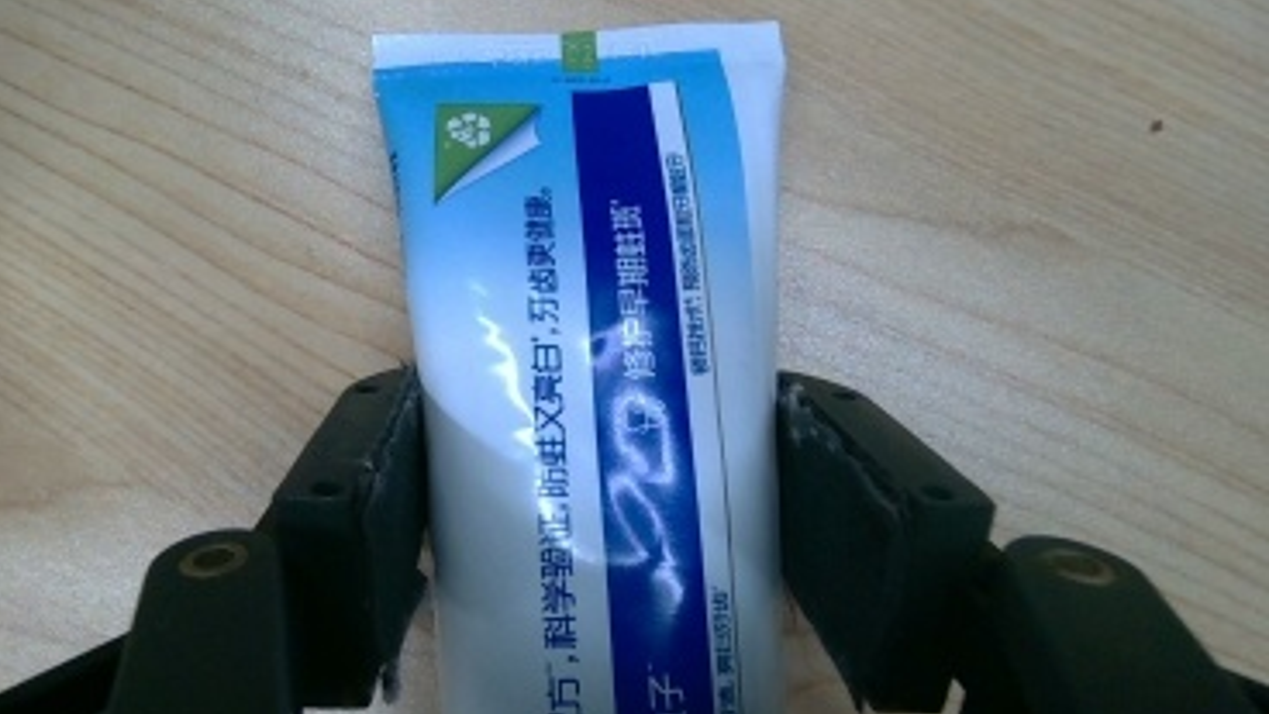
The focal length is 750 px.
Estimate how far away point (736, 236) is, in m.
0.095
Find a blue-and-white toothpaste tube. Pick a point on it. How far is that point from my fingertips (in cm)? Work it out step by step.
Where the fingertips would meet: at (596, 447), depth: about 11.2 cm
Blue-and-white toothpaste tube: at (581, 139), depth: about 9.8 cm
Ahead = object depth - fingertip depth = 9.8 - 11.2 = -1.4 cm
Right of the fingertips: about -0.3 cm
Down from the fingertips: about -4.1 cm
Distance = sqrt(ahead^2 + right^2 + down^2) = sqrt((-1.4)^2 + (-0.3)^2 + (-4.1)^2) = 4.3 cm
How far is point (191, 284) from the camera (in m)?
0.110
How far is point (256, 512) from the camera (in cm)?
10.8
